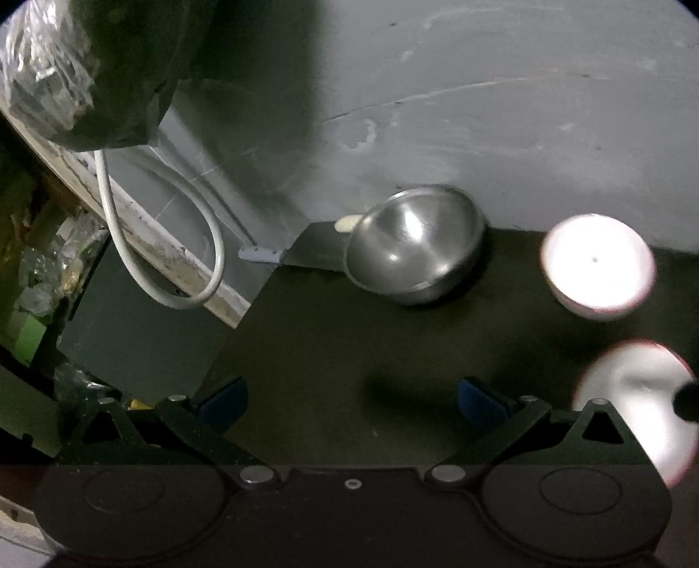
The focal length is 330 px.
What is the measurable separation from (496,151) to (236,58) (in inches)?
9.74

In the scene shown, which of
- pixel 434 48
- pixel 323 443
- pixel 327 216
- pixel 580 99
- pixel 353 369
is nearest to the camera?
pixel 580 99

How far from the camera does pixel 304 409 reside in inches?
10.87

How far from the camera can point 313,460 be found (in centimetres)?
24.0

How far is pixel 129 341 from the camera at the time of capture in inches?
31.23

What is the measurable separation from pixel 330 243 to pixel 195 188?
0.875ft

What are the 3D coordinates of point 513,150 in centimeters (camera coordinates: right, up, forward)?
(11.8, 11.1, 20.3)

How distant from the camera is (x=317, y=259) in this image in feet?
1.258

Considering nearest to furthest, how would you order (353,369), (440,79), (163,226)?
1. (440,79)
2. (353,369)
3. (163,226)

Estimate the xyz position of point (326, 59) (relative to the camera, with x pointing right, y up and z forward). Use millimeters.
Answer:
(-21, 189, 205)

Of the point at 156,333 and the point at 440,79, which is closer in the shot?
the point at 440,79

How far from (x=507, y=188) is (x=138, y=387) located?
1.053 metres

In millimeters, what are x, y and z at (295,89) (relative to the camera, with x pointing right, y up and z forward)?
(-52, 189, 247)

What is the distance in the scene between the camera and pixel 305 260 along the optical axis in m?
0.393

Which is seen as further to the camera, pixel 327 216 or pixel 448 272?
pixel 327 216

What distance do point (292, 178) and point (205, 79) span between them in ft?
0.542

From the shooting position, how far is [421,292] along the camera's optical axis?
0.758ft

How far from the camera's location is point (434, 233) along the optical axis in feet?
0.930

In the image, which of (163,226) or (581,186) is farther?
(163,226)

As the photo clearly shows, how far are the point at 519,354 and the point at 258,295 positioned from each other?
0.321 meters

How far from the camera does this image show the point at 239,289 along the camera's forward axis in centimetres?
66.3

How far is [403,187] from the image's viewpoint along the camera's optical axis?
0.302 m

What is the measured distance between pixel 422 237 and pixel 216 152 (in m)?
0.310
